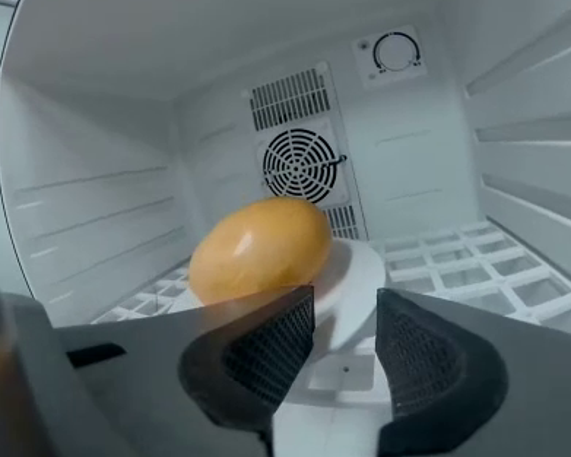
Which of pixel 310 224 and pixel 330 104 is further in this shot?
pixel 330 104

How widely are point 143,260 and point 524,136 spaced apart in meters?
0.361

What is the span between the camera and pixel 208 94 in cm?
24.4

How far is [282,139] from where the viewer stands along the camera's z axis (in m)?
0.223

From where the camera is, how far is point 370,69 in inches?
6.57

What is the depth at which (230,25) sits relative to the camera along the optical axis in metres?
0.140

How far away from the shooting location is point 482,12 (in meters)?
0.062

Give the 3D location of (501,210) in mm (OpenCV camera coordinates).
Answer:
(172, -6, 126)

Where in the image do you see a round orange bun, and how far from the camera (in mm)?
[257,247], 133 mm

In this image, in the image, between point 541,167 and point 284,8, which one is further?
point 284,8

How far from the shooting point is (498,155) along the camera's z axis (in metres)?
0.111

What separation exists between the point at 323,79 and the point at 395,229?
176mm

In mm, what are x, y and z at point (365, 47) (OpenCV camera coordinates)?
(71, -176, 160)

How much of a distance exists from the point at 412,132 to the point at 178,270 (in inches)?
12.14

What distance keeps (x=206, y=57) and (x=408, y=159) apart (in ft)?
0.755

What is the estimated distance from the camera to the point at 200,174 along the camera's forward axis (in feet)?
0.938

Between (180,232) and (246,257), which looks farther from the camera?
(180,232)

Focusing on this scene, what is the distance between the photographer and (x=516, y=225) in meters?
0.108
